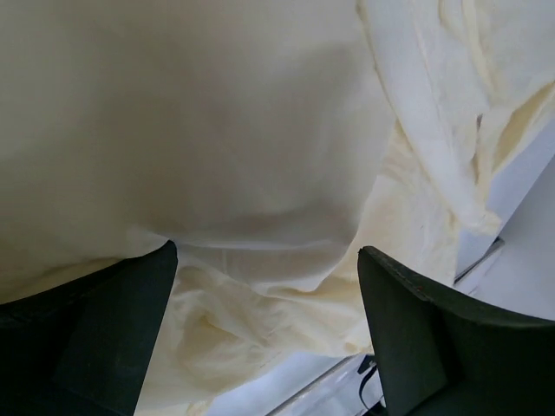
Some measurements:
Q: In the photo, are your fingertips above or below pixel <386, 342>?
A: In the photo, the fingertips are above pixel <386, 342>.
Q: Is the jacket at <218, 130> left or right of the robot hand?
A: From what I can see, left.
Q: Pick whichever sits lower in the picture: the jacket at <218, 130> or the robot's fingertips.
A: In the picture, the robot's fingertips appear lower than the jacket at <218, 130>.
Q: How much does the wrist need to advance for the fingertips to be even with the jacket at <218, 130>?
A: 0.8 inches or so.
